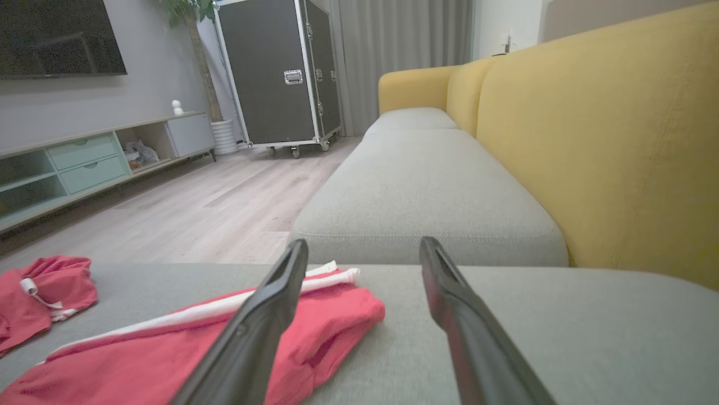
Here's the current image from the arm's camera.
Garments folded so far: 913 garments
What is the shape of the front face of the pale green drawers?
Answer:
Roughly rectangular
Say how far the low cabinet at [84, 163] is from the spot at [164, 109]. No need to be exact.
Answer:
approximately 117 cm
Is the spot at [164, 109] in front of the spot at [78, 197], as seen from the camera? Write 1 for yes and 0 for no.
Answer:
0
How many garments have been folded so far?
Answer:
A total of 913 garments have been folded so far.
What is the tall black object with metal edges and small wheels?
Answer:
It is a wheeled equipment case.
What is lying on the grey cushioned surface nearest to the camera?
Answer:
Red fabric items with white trim are lying on the grey cushioned surface.
